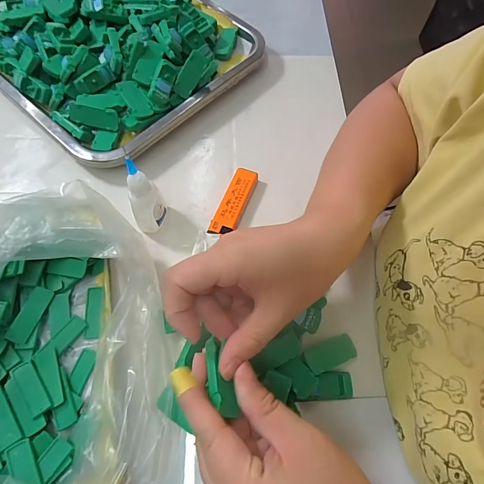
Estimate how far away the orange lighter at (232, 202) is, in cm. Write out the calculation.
Edge pixels: (250, 170), (218, 235)
Actual size ≈ 7.0 cm
Size in pixels = √((250 - 218)² + (235 - 170)²) = 72 px
Focal length ≈ 350 px
Depth = focal length · actual size / size in pixels = 350 · 7.0 / 72 = 34.0 cm
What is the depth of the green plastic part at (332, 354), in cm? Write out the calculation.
Edge pixels: (306, 364), (354, 345)
Actual size ≈ 4.2 cm
Size in pixels = √((354 - 306)² + (364 - 345)²) = 52 px
Depth = focal length · actual size / size in pixels = 350 · 4.2 / 52 = 28.3 cm
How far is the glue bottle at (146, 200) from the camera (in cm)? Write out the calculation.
Edge pixels: (129, 158), (151, 234)
Actual size ≈ 6.7 cm
Size in pixels = √((151 - 129)² + (234 - 158)²) = 79 px
Depth = focal length · actual size / size in pixels = 350 · 6.7 / 79 = 29.7 cm
